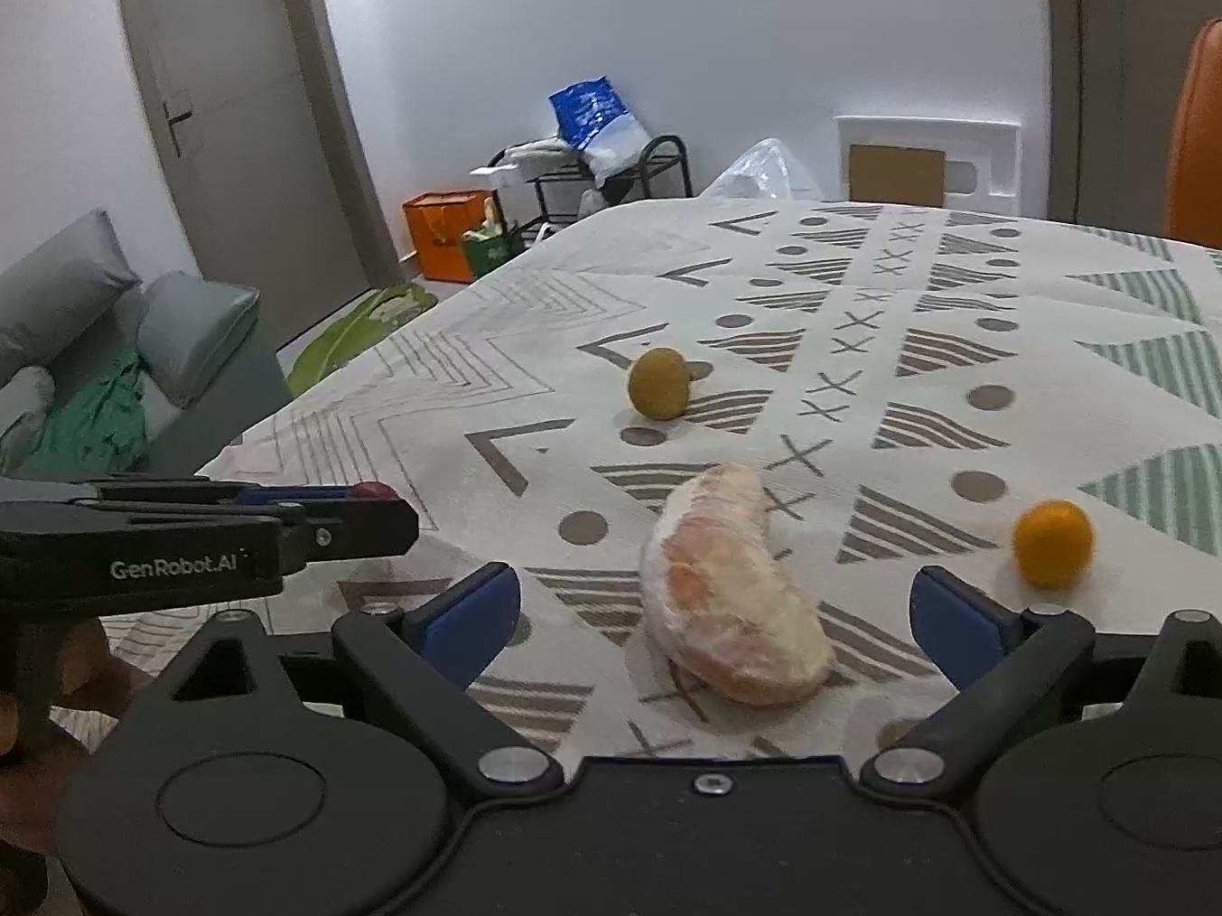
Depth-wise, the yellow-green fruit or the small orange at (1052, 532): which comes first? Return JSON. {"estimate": "small orange"}
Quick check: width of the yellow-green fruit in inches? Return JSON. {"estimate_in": 1.0}
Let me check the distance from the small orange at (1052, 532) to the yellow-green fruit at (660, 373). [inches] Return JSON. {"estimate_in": 6.1}
